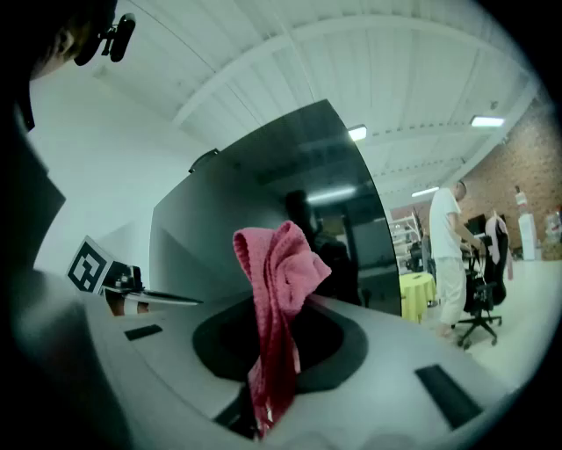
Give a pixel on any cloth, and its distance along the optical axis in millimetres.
(277, 289), 79 mm
